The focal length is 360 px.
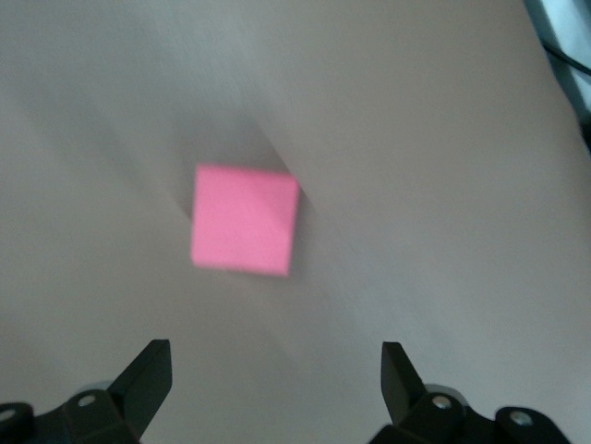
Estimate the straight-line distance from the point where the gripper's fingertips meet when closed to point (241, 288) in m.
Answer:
0.131

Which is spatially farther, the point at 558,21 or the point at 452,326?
the point at 452,326

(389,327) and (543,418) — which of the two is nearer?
(543,418)

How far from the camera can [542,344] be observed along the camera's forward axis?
1.036 ft

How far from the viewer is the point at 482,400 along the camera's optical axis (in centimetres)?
32.4

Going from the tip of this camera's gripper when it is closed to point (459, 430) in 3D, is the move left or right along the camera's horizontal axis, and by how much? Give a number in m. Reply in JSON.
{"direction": "right", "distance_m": 0.054}

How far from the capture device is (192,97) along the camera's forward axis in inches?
10.17

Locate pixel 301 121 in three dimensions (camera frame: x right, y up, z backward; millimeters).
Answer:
(2, 77, -266)

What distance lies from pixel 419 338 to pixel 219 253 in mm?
192

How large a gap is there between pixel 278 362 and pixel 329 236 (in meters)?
0.117

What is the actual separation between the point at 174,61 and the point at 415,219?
0.707 feet

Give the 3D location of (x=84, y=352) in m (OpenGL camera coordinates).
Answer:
(-0.175, -0.104, -0.291)

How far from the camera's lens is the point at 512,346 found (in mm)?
315

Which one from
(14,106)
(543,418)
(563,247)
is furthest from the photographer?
(563,247)

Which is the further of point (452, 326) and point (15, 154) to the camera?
point (452, 326)

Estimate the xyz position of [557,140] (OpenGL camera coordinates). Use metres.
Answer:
(0.204, 0.068, -0.280)

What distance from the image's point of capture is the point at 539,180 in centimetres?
28.5

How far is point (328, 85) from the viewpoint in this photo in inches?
10.32

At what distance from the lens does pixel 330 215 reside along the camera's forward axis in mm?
281

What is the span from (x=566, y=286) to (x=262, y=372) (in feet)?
0.891

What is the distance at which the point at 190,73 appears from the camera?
0.255m

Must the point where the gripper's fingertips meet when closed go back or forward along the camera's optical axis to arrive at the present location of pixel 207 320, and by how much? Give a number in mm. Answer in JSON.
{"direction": "forward", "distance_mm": 129}

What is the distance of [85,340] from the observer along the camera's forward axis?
28.9cm

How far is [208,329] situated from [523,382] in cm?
28.6

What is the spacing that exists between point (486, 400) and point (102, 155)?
0.385 m

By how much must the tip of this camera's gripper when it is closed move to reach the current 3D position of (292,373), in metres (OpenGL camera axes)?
(0.005, -0.064, -0.143)

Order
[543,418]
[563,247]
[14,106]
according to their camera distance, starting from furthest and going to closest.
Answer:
[563,247] → [14,106] → [543,418]
